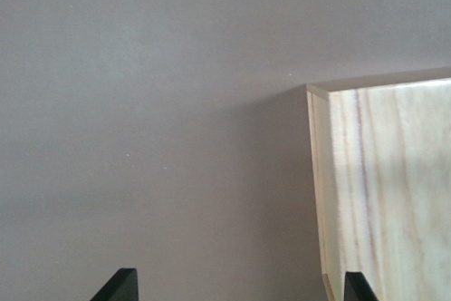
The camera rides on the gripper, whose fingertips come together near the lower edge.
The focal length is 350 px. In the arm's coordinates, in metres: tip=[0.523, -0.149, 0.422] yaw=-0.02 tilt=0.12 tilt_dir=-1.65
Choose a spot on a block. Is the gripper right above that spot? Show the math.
Block: at (433, 159)
Spot straight below the gripper: (258, 143)
Error right in the picture ≈ 0.191 m
Error up in the picture ≈ 0.015 m, after correcting for the viewing angle (in raw pixels, the point is below the landing spot)
Picture right, in the arm's axes = (cos(yaw), sin(yaw)) = (cos(-0.02), sin(-0.02)) = (1.000, -0.020)
Picture up, in the arm's axes = (-sin(yaw), cos(yaw)) = (0.020, 1.000)
Move = error right * picture right + error up * picture up = 0.191 * (1.000, -0.020) + 0.015 * (0.020, 1.000) = (0.191, 0.011) m
Goal = tip + move = (0.523, -0.149) + (0.191, 0.011) = (0.714, -0.138) m
Length of the move = sqrt(0.191^2 + 0.011^2) = 0.191 m
Lined up (within 0.02 m)? 0.191 >= 0.02, so no
